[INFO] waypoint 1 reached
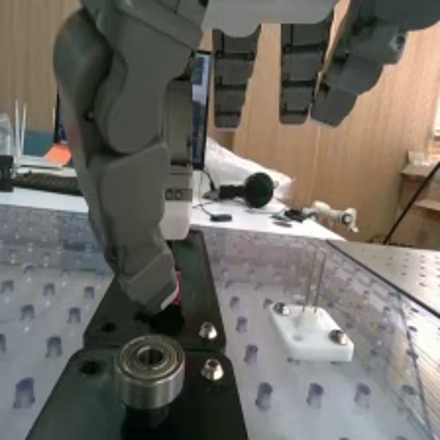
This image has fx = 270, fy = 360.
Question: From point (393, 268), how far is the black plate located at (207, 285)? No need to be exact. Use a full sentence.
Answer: The black plate located at (207, 285) lies at a distance from point (393, 268) of about 26 cm.

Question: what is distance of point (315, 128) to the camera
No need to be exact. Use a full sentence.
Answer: Point (315, 128) appears at a camera distance of 265 cm.

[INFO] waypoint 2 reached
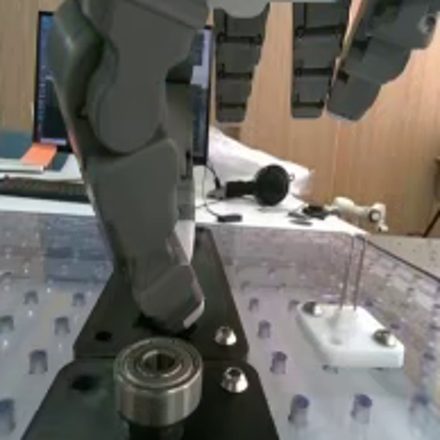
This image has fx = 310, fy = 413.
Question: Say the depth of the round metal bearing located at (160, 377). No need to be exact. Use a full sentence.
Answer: The distance from the camera to the round metal bearing located at (160, 377) comes out to 8 cm.

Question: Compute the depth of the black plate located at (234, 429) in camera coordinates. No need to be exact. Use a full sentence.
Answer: From where the picture was taken, the black plate located at (234, 429) is about 9 cm away.

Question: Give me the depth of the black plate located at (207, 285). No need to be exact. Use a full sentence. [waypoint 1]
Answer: Looking through the camera, the black plate located at (207, 285) is about 19 cm away.

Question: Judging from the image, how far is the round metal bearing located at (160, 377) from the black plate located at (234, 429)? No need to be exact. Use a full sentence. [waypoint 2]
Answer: Taking depth into account, the round metal bearing located at (160, 377) and the black plate located at (234, 429) are 3 cm apart.

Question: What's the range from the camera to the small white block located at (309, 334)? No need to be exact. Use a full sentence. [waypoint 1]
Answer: The estimated depth of the small white block located at (309, 334) from the camera is 15 cm.

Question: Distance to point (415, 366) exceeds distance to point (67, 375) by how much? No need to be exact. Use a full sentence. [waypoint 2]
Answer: Seen from the camera, point (415, 366) lies further off than point (67, 375) by about 4 cm.

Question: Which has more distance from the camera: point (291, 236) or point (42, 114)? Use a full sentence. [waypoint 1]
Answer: Of point (42, 114) and point (291, 236), the one with the larger depth is point (42, 114).

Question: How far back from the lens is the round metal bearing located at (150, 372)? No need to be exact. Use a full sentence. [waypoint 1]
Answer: Relative to the camera, the round metal bearing located at (150, 372) sits at a depth of 9 cm.

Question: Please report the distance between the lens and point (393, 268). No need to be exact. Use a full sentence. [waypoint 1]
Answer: Point (393, 268) lies at roughly 32 cm from the camera.

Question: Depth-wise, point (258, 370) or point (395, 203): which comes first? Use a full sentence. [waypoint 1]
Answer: Between point (258, 370) and point (395, 203), the lens is nearest to point (258, 370).

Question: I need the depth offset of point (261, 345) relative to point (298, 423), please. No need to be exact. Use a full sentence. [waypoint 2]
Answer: The range offset of point (261, 345) beyond point (298, 423) is 4 cm.

